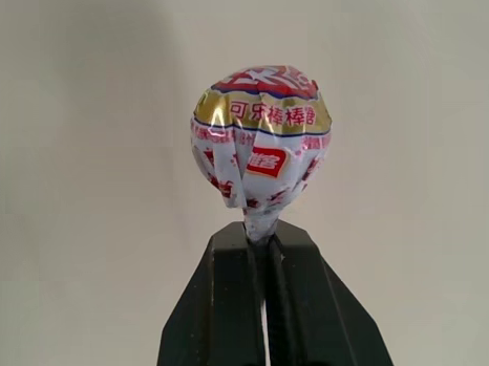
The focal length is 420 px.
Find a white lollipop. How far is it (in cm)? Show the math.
Location: (261, 130)
Edge pixels: (209, 182), (322, 98)
Span in the image = √((322 − 209)² + (182 − 98)²) = 141 px
Physical span ≈ 2.7 cm
Distance from the camera = focal length × physical span / span in the image = 420 × 2.7 / 141 = 8.0 cm
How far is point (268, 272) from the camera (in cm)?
8.3
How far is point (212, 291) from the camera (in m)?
0.070
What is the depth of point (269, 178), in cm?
7.5
